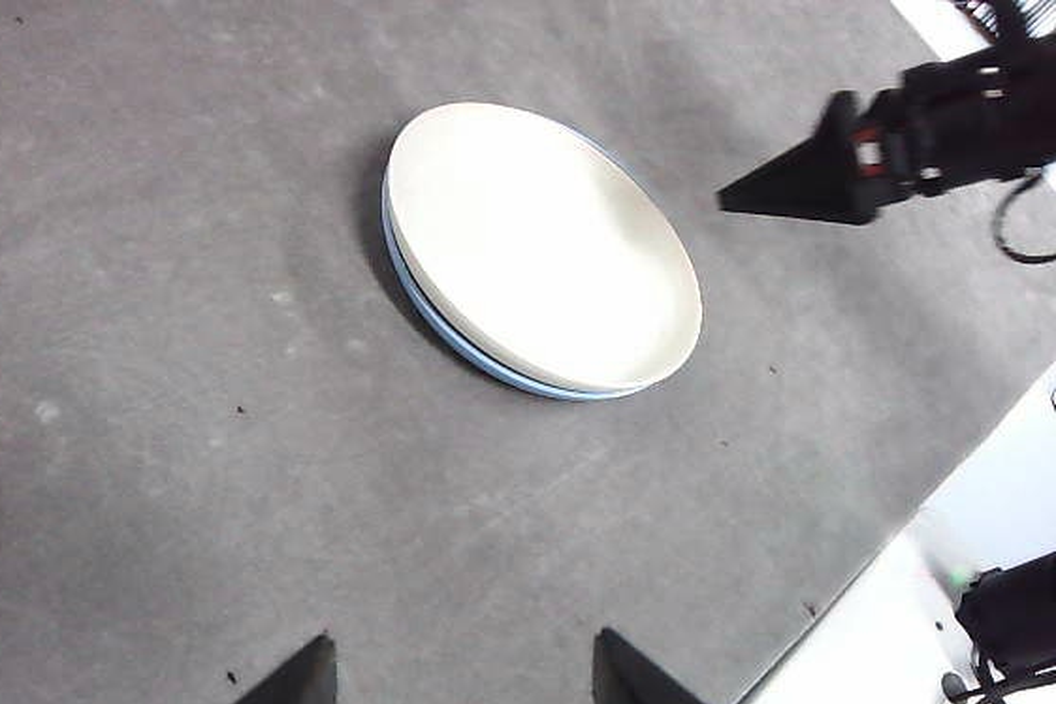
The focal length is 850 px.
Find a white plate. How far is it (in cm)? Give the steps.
Pixel: (539, 249)
Endpoints: (412, 122), (665, 375)
Size in the image = √((665 - 412)² + (375 - 122)²) = 358 px
Actual size ≈ 20.5 cm
Distance = focal length · actual size / size in the image = 850 · 20.5 / 358 = 48.7 cm
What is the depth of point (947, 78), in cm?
42.9
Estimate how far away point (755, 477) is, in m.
0.517
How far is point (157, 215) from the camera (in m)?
0.423
